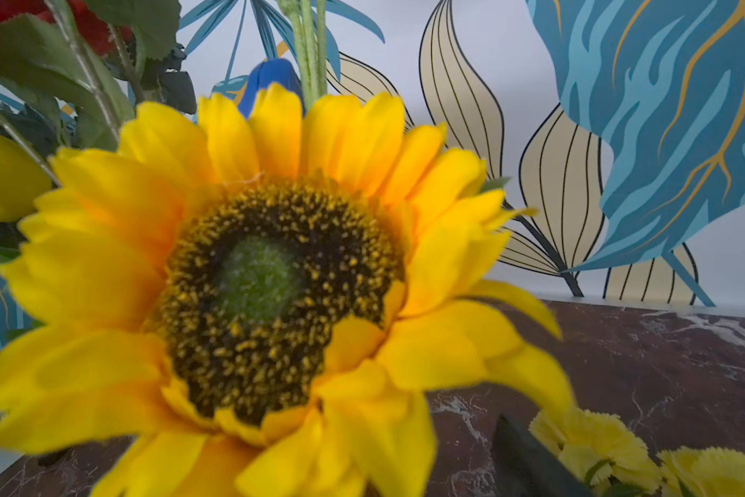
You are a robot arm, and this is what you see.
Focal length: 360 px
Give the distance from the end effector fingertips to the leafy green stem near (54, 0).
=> 17.7 centimetres
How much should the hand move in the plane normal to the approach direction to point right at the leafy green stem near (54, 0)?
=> left by 11.0 centimetres and up by 9.9 centimetres
